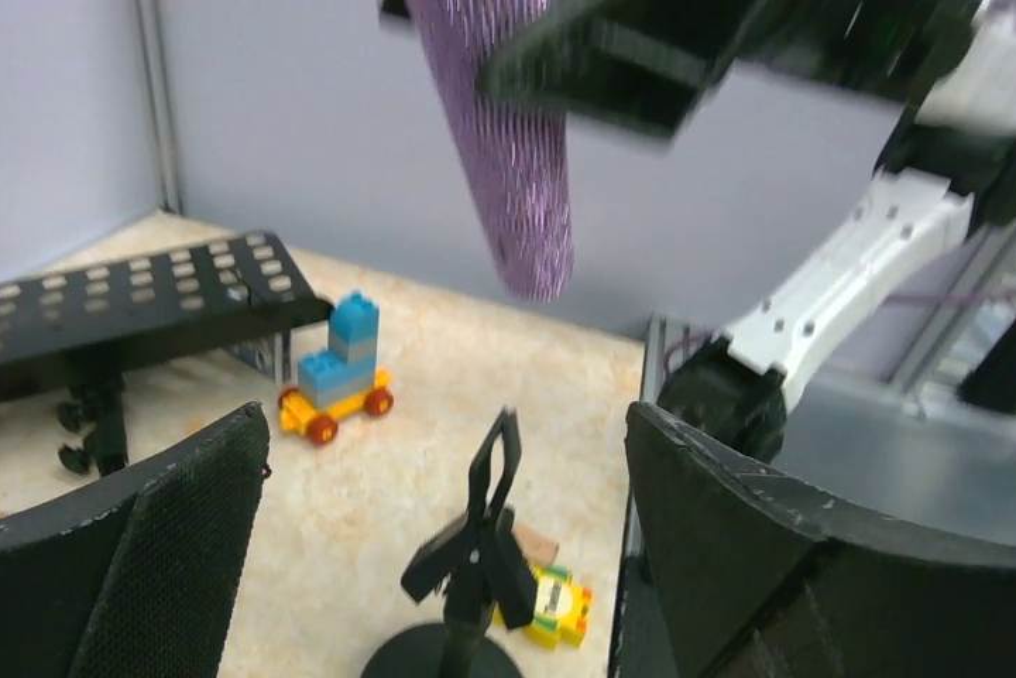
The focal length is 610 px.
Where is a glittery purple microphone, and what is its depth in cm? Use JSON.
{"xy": [510, 141], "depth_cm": 18.7}
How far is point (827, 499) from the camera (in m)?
0.089
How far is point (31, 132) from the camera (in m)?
0.702
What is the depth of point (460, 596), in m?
0.233
